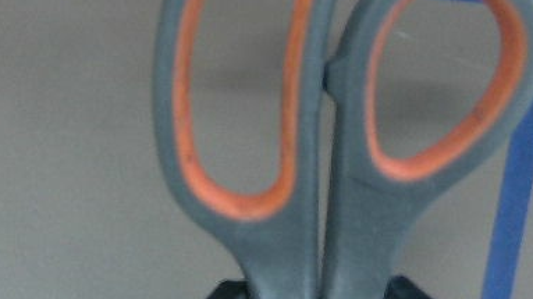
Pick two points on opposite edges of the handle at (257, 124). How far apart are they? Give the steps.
Physical span ≈ 3.7 cm
Opposite edges: (155, 116), (316, 130)
Span in pixels = √((316 - 155)² + (130 - 116)²) = 162 px
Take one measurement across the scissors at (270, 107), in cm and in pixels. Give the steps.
Physical span ≈ 7.0 cm
Opposite edges: (156, 38), (429, 203)
Span in pixels = √((429 - 156)² + (203 - 38)²) = 319 px
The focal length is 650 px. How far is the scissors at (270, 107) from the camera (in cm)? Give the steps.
Depth = focal length · physical span / span in pixels = 650 · 7.0 / 319 = 14.3 cm
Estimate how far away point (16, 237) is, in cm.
18.5
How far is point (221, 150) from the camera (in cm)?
18.5
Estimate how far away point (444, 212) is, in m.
0.194
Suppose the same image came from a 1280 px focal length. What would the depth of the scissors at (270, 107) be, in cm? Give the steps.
Depth = focal length · physical span / span in pixels = 1280 · 7.0 / 319 = 28.1 cm
